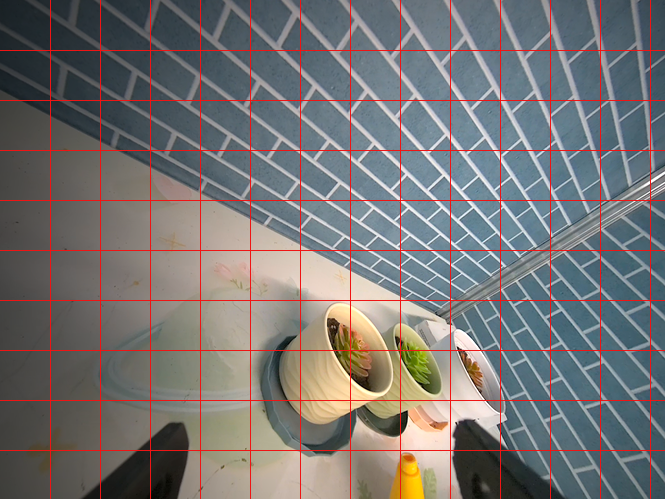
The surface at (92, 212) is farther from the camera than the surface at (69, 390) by 10.1 cm.
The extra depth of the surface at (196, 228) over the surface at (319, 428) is 7.2 cm.
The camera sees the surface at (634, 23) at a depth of 43.4 cm.
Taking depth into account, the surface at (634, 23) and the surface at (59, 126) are 77.9 cm apart.
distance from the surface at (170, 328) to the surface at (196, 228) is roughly 15.7 cm
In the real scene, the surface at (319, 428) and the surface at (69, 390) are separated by 24.3 cm, point to point.
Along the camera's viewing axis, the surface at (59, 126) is 33.8 cm out.
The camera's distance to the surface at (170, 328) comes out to 27.7 cm.
